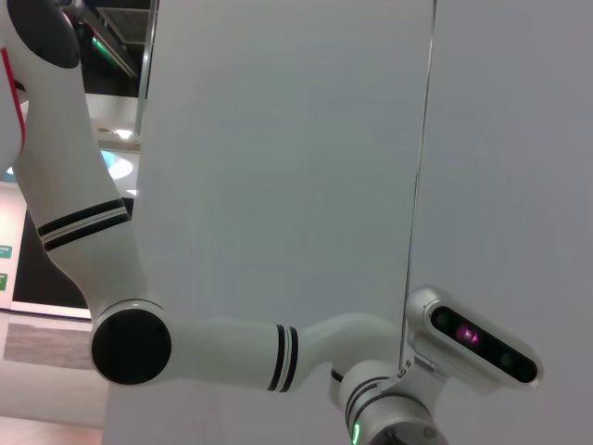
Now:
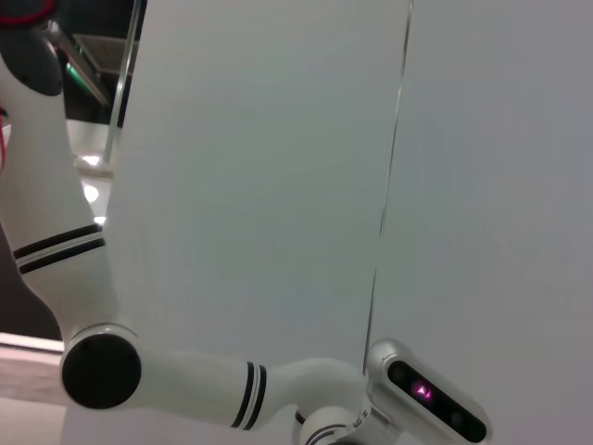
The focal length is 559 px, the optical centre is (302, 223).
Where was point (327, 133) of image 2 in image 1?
[355, 92]
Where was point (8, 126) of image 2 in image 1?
[26, 102]
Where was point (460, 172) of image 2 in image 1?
[497, 127]
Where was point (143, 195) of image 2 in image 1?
[171, 164]
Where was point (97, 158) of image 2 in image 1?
[129, 132]
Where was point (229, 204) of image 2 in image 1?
[257, 170]
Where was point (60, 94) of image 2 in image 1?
[78, 66]
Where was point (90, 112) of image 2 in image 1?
[118, 85]
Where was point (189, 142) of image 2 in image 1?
[214, 108]
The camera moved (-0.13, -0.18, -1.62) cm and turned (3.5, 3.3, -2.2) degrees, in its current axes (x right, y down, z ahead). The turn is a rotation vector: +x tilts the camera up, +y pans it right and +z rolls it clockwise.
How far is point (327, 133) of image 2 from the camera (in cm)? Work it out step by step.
In image 1: (355, 92)
Lens distortion: small
With the camera's turn undone = (355, 92) rotated by (-3.5, -3.3, 2.2) degrees = (326, 129)
Parallax in y = 129 - 133 = -4 px, too small to triangulate
Depth: about 84.3 cm
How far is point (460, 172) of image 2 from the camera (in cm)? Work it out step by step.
In image 1: (497, 127)
Lens distortion: small
With the camera's turn undone = (497, 127) rotated by (-3.5, -3.3, 2.2) degrees = (463, 170)
Parallax in x = 463 - 460 = 3 px, too small to triangulate
Depth: about 82.7 cm
